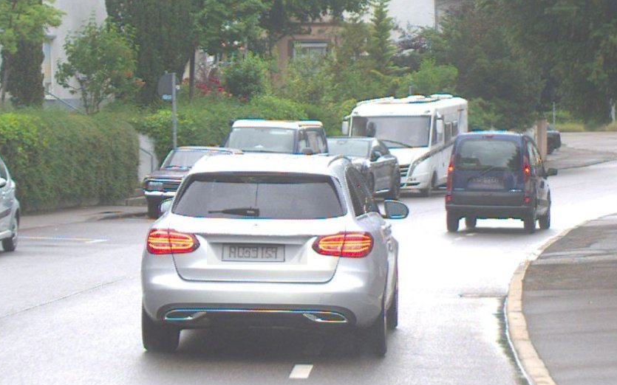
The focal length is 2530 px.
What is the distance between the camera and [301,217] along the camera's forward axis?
1711cm

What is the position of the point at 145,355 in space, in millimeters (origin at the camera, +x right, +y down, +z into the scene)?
(-1145, 1135, 17733)

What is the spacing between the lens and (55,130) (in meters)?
48.8

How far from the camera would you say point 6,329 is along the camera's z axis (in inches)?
780

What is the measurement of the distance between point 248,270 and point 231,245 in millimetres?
225

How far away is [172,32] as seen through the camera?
62462mm

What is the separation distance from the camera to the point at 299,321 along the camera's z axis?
1718cm

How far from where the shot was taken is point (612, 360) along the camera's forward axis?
17.9 metres

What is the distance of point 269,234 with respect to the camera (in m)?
17.1

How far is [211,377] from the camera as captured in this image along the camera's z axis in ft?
54.4

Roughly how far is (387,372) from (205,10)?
45916 millimetres

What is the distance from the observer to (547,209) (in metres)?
45.3

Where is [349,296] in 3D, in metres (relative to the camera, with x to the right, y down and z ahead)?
(0.27, 0.69, 17.03)

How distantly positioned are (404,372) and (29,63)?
113 ft

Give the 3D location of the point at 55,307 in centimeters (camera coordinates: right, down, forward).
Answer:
(-228, 104, 2273)
